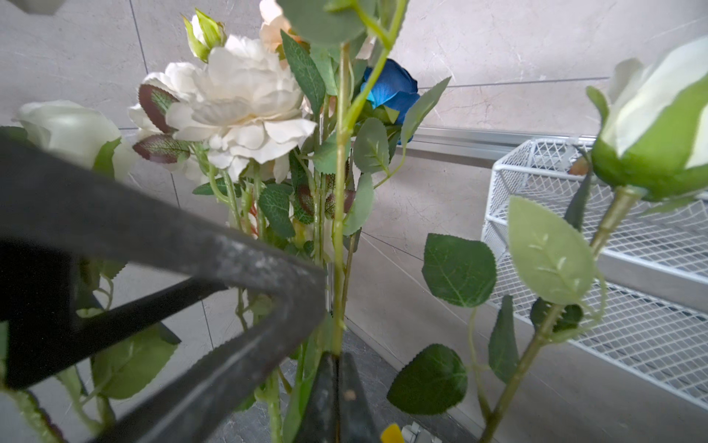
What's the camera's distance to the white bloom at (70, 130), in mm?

About 138 millimeters

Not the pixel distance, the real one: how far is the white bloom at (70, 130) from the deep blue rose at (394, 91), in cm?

About 19.7 centimeters

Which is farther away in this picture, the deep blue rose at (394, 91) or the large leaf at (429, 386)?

The deep blue rose

